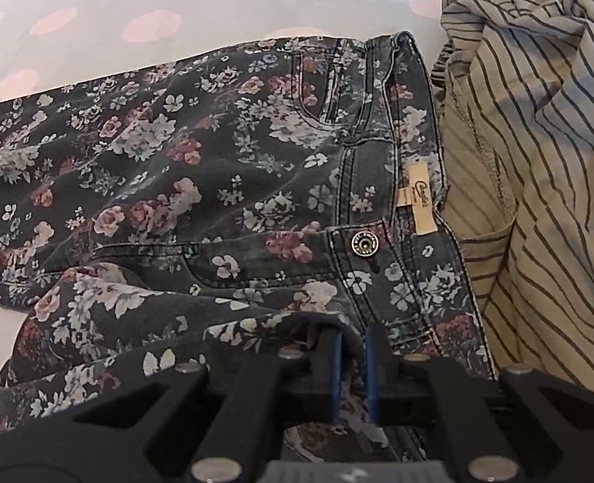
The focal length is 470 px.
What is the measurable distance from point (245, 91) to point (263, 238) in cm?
13.3

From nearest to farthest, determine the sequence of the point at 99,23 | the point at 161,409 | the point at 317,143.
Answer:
the point at 161,409 < the point at 317,143 < the point at 99,23

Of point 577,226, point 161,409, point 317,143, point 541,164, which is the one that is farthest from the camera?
point 317,143

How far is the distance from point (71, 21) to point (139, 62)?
0.188 metres

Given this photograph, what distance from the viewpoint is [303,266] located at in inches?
11.10

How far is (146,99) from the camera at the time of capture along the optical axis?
0.391 metres

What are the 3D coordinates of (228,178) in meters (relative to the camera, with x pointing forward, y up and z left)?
(0.308, 0.041, 0.046)

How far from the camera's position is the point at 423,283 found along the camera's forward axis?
25.7 centimetres

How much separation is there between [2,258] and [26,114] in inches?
7.16

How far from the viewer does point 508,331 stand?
9.76 inches

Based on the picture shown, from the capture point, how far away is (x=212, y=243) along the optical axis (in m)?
0.288

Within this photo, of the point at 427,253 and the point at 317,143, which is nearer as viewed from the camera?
the point at 427,253

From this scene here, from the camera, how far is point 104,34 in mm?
481

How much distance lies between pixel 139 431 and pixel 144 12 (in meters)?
0.550

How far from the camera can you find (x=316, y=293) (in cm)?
26.9

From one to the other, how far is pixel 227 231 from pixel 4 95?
361 millimetres

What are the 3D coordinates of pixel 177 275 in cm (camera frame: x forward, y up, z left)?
(28.1, -2.1, 7.3)

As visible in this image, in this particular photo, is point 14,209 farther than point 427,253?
Yes

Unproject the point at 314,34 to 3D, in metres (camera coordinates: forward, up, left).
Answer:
(0.434, 0.203, -0.013)

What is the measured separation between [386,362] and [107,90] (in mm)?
408

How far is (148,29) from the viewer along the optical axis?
0.474 m

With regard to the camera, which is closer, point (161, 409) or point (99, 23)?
point (161, 409)

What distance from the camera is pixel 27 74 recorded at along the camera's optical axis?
17.98 inches
